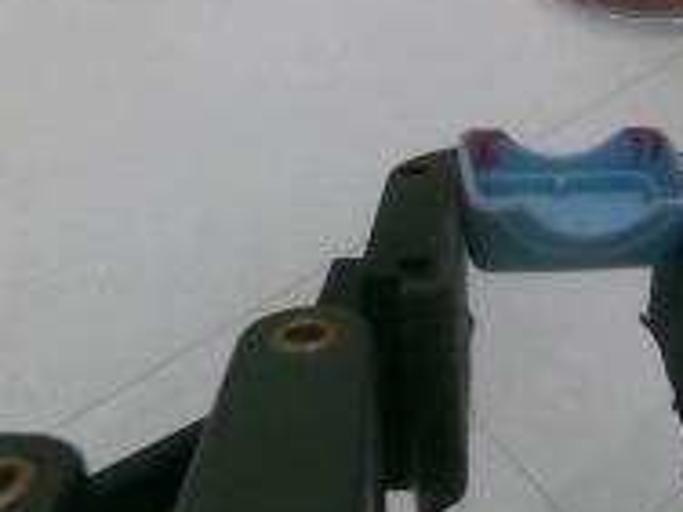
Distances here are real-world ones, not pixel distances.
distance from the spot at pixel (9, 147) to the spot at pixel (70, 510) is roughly 18.4 centimeters
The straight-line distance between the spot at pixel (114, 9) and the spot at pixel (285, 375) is 21.7 centimeters.
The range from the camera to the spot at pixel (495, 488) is 15.2 centimeters.
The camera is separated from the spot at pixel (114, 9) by 26.3 centimeters.
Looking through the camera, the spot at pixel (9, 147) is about 23.0 centimeters away.
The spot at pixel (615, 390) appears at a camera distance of 16.0 centimeters.
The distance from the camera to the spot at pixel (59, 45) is 25.5 centimeters.
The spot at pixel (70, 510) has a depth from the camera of 6.5 centimeters.
